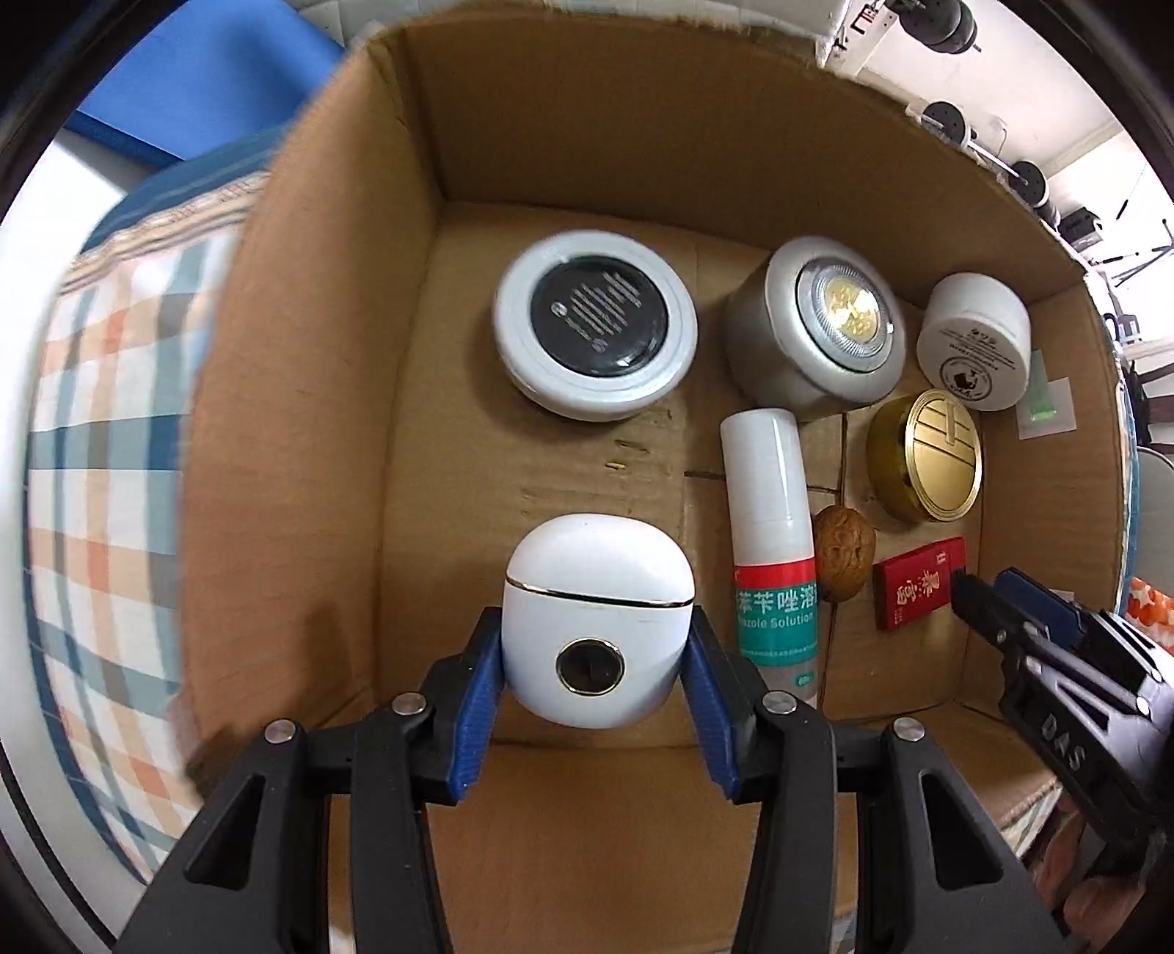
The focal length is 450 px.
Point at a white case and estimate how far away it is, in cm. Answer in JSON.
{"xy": [598, 627], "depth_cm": 9.9}
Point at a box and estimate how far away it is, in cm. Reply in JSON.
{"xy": [293, 440], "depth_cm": 9.2}
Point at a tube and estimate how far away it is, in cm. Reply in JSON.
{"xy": [771, 556], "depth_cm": 14.5}
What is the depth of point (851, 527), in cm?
15.4
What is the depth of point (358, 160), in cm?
8.6
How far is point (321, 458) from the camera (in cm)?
10.7
